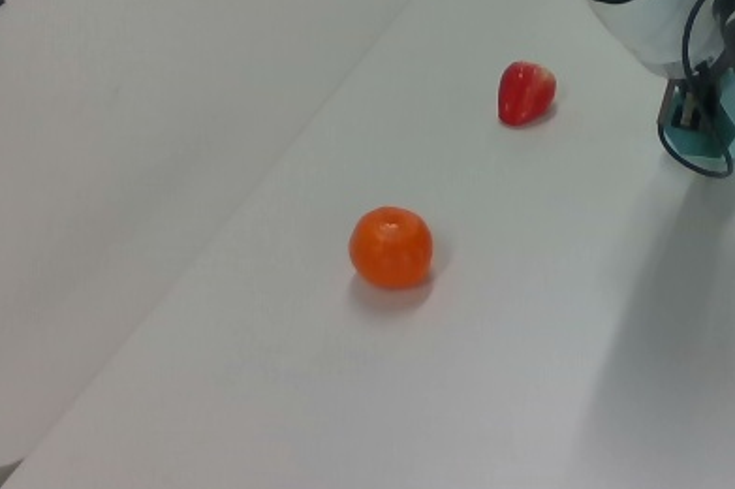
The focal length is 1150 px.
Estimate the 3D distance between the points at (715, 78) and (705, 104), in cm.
9.3
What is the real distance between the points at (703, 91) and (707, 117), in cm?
5.2
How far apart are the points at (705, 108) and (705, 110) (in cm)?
0.2
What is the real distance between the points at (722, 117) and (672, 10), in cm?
30.9
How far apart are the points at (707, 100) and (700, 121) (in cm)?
3.8
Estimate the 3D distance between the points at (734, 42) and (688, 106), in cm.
21.6
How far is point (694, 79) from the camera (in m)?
1.012
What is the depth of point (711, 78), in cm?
101.8
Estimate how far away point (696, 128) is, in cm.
105.8
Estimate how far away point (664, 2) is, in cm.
84.9
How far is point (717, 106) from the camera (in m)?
1.104
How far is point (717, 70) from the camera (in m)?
1.012
